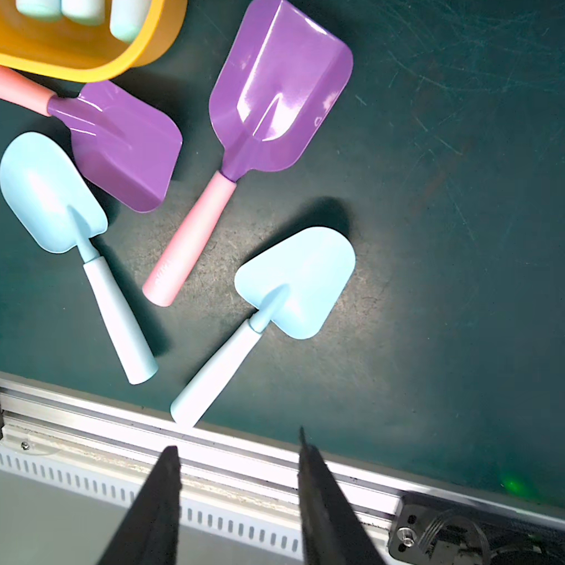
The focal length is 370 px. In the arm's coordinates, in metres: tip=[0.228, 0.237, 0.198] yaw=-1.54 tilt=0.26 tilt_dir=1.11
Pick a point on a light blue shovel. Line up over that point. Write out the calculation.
Light blue shovel: pixel (292, 281)
Spot straight below the gripper: (291, 253)
Error right in the image ≈ 0.001 m
Error up in the image ≈ -0.021 m
Image right, in the arm's axes = (cos(yaw), sin(yaw)) = (cos(-1.54), sin(-1.54)) = (0.031, -1.000)
Image up, in the arm's axes = (-sin(yaw), cos(yaw)) = (1.000, 0.031)
Move = error right × image right + error up × image up = 0.001 × (0.031, -1.000) + (-0.021) × (1.000, 0.031) = (-0.021, -0.002) m
Goal = tip + move = (0.228, 0.237) + (-0.021, -0.002) = (0.207, 0.235) m
Length of the move = √((-0.021)² + (-0.002)²) = 0.021 m
Lined up before the move (within 0.02 m)? 0.021 ≥ 0.02, so no
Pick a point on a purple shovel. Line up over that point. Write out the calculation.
Purple shovel: pixel (126, 135)
Spot straight below the gripper: (291, 253)
Error right in the image ≈ -0.118 m
Error up in the image ≈ 0.071 m
Image right, in the arm's axes = (cos(yaw), sin(yaw)) = (cos(-1.54), sin(-1.54)) = (0.031, -1.000)
Image up, in the arm's axes = (-sin(yaw), cos(yaw)) = (1.000, 0.031)
Move = error right × image right + error up × image up = -0.118 × (0.031, -1.000) + 0.071 × (1.000, 0.031) = (0.067, 0.120) m
Goal = tip + move = (0.228, 0.237) + (0.067, 0.120) = (0.295, 0.357) m
Length of the move = √(0.067² + 0.120²) = 0.137 m
Lined up before the move (within 0.02 m)? 0.137 ≥ 0.02, so no
